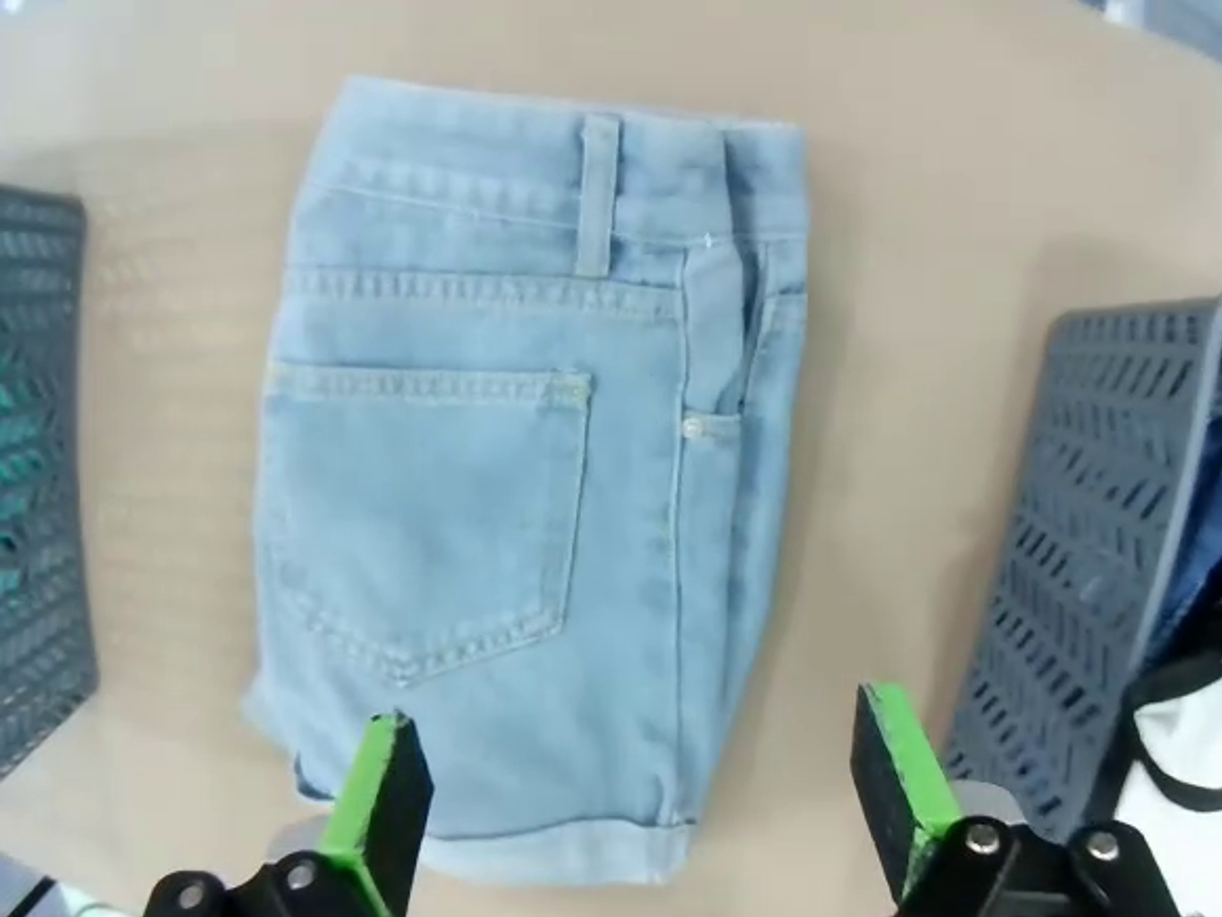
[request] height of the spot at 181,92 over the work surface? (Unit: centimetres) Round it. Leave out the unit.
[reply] 0
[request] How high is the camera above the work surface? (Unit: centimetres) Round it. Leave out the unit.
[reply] 30
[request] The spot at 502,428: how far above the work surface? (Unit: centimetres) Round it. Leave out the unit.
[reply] 2
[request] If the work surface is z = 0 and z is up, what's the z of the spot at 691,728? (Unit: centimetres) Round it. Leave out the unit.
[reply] 2
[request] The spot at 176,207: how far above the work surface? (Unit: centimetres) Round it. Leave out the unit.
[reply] 0
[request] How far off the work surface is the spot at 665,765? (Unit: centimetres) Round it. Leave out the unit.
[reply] 3
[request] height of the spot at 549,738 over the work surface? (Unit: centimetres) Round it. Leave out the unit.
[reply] 3
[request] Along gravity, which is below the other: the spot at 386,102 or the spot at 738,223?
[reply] spot at 738,223
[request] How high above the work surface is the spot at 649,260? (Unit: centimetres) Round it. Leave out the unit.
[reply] 3
